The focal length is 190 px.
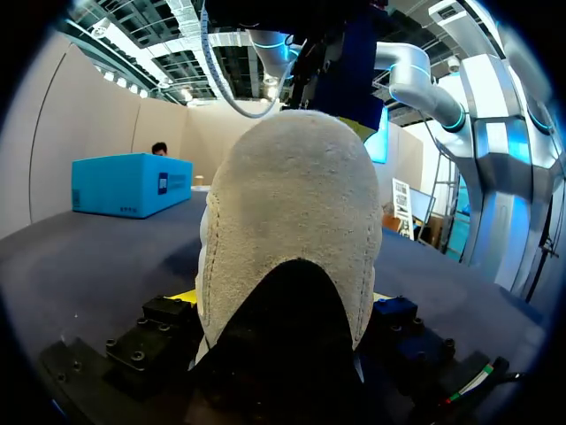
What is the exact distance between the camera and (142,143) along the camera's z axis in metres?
1.799

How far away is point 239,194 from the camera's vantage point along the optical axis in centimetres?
6.0

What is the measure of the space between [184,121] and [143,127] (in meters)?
0.689

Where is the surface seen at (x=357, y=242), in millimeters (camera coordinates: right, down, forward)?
(27, 9, 62)

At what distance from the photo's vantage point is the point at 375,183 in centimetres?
6.4

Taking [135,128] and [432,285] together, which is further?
[135,128]

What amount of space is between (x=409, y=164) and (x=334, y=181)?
3066 mm

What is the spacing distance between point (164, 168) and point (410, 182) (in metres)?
3.046

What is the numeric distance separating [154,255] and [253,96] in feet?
17.407

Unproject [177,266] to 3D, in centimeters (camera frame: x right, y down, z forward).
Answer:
(-11.6, 5.6, 18.0)

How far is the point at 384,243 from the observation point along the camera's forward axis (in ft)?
1.151

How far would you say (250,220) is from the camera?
0.060 m

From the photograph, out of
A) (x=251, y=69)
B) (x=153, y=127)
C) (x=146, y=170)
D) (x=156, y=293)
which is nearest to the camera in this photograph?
(x=156, y=293)

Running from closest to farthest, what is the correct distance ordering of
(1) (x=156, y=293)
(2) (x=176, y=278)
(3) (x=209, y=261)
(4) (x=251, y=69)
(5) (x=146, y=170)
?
(3) (x=209, y=261), (1) (x=156, y=293), (2) (x=176, y=278), (5) (x=146, y=170), (4) (x=251, y=69)

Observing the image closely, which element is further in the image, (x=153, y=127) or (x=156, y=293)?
(x=153, y=127)

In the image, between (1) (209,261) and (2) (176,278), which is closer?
(1) (209,261)

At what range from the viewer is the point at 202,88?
3773mm

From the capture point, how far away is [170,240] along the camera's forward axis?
249 millimetres

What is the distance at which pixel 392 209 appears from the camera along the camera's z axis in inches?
81.37

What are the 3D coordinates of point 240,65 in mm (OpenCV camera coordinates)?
(-972, -3618, 3334)

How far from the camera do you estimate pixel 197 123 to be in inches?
89.71

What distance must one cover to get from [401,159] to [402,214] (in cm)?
83.5
